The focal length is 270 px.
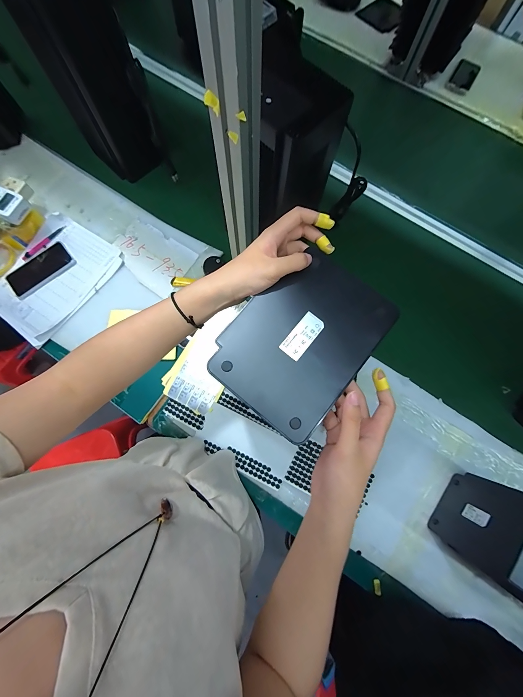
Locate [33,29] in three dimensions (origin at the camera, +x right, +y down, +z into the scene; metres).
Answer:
(-0.557, -0.779, 0.656)

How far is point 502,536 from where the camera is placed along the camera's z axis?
1.419ft

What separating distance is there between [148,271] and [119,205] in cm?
21.0

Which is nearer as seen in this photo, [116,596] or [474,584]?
[116,596]

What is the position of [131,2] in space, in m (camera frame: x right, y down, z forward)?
(-0.501, -1.339, 1.037)

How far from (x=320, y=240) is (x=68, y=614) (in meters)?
0.38

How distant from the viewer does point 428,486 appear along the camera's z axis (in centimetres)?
58.6

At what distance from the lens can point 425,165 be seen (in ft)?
3.33

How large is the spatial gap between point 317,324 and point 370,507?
50.6cm

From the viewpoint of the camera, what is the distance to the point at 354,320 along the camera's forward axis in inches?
11.72

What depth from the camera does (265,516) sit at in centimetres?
57.9

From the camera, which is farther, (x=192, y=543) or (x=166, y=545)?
(x=192, y=543)

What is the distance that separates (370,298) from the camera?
302 mm

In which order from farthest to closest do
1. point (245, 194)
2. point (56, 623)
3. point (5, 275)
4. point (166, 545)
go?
point (5, 275) → point (245, 194) → point (166, 545) → point (56, 623)

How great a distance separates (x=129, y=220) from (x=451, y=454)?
97.5 cm

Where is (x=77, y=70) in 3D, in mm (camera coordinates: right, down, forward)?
(-513, -777, 750)

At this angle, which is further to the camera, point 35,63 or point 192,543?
point 35,63

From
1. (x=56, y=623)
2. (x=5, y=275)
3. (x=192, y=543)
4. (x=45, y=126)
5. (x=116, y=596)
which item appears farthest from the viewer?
(x=45, y=126)

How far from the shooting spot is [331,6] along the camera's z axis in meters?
0.91

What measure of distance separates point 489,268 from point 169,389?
34.96 inches

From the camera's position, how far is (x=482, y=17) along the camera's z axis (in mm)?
912

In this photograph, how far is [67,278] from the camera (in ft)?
2.26

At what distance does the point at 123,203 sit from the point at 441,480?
3.403 feet
